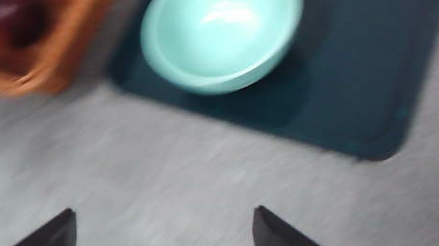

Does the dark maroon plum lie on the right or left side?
left
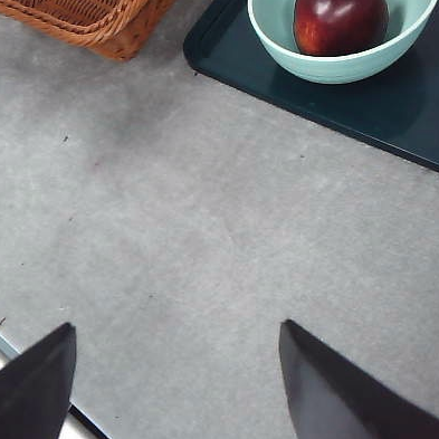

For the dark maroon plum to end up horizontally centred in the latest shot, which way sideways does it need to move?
left
